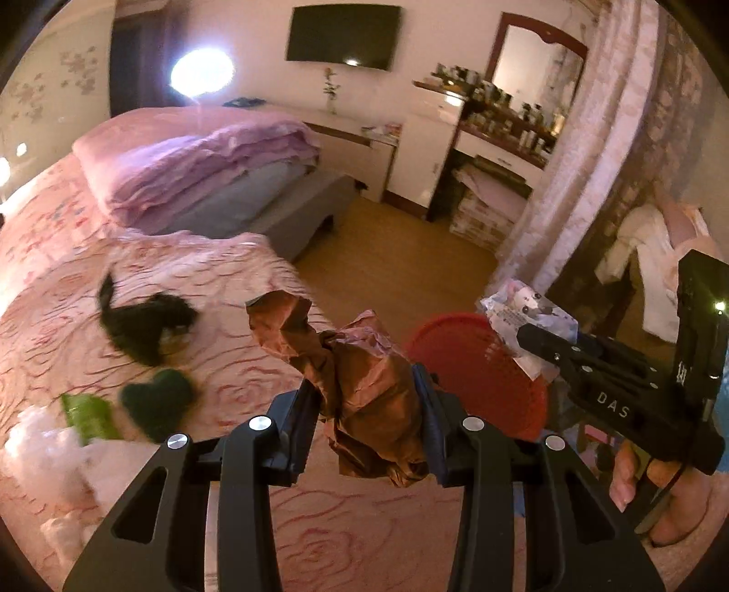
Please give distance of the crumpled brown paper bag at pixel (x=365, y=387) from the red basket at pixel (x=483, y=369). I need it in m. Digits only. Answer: 0.349
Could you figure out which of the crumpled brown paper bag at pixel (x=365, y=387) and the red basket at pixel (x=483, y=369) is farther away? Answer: red basket
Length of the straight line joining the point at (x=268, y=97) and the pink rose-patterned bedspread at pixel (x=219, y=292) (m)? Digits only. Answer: 2.604
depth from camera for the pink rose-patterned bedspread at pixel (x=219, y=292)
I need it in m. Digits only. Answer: 0.263
